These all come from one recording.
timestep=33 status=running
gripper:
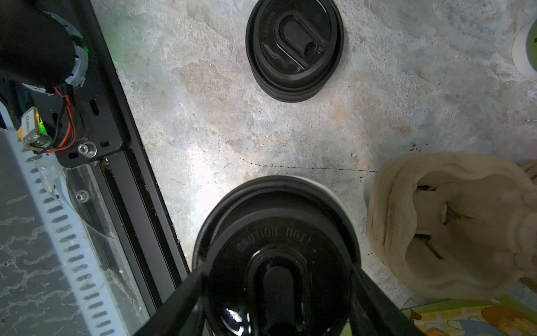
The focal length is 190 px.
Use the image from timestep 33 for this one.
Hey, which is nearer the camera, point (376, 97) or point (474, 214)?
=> point (474, 214)
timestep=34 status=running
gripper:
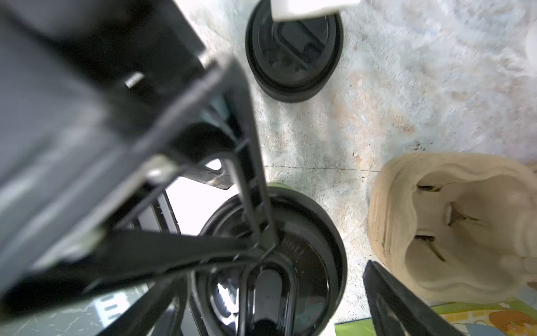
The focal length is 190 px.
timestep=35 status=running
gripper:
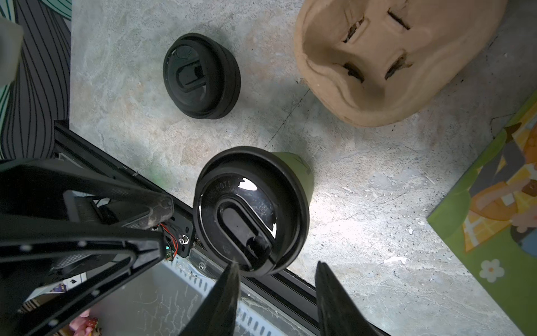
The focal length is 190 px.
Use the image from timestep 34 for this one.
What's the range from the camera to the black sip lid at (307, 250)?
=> approx. 0.096 metres
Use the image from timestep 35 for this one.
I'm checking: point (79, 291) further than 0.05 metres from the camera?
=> yes
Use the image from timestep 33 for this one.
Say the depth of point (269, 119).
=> approx. 0.207 metres
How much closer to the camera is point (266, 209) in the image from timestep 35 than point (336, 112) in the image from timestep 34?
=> 0.093 metres
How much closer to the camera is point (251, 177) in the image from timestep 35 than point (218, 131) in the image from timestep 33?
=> 0.093 metres
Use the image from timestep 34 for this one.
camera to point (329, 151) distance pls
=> approx. 0.211 metres
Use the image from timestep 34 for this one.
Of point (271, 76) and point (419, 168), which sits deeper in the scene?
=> point (271, 76)
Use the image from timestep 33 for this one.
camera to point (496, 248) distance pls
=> approx. 0.152 metres
